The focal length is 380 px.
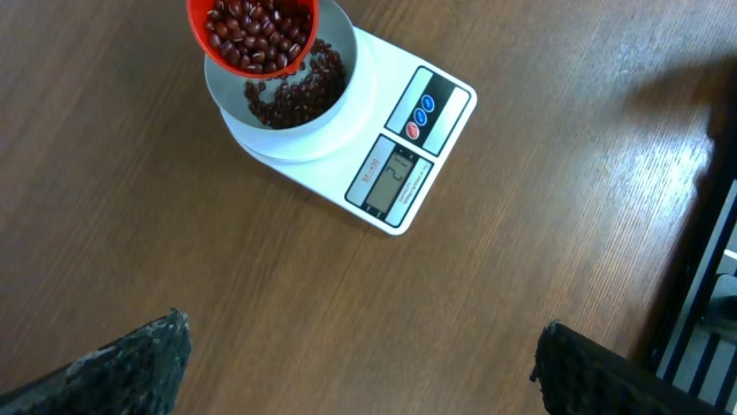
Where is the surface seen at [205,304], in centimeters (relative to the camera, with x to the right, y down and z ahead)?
(-15.4, 9.1, 35.0)

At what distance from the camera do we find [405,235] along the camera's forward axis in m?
0.344

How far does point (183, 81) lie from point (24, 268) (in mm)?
245

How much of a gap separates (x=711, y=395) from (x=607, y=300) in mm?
96

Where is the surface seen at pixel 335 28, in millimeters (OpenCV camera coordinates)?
(-28, -149, 308)

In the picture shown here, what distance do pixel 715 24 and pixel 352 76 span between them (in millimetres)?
352

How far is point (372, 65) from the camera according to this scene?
1.115 ft

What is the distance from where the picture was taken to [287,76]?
0.326 m

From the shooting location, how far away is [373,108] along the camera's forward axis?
1.110ft

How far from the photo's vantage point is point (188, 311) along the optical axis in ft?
1.150

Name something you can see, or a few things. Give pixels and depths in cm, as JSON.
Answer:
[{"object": "scale", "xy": [443, 131], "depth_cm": 33.8}]

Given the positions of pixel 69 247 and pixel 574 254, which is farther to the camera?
pixel 69 247

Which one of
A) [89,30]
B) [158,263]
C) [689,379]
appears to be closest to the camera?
[689,379]

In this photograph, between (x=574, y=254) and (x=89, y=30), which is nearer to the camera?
(x=574, y=254)

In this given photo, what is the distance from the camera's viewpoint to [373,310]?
0.337 meters

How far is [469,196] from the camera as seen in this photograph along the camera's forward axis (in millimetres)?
344

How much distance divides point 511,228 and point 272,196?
225 millimetres

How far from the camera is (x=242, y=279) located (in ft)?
1.150
